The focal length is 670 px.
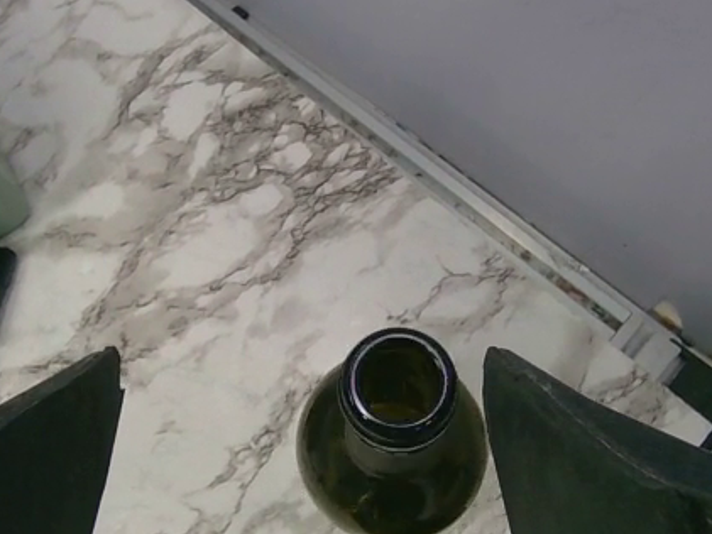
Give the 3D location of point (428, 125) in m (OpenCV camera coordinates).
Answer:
(0.055, -0.108, 0.513)

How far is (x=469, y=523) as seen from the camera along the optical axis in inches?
16.25

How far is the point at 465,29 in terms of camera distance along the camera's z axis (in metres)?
0.403

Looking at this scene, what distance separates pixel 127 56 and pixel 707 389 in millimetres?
506

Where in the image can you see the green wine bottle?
(391, 455)

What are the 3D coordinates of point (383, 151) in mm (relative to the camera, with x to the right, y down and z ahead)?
(20, -88, 511)

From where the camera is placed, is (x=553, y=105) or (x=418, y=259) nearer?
(x=553, y=105)

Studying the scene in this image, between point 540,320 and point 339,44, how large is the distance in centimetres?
25.8

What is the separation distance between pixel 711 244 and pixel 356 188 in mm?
235

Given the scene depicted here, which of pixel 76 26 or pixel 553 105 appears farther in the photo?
pixel 76 26

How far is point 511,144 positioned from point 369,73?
13.1cm

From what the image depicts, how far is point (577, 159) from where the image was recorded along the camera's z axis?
42.1 cm

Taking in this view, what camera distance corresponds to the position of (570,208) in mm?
466

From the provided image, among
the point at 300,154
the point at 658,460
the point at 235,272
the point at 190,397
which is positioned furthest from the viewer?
the point at 300,154

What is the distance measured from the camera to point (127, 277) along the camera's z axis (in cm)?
47.7

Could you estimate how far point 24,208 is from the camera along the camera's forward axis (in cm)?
48.2

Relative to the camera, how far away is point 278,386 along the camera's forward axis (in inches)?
17.56

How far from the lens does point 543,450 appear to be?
0.110 m
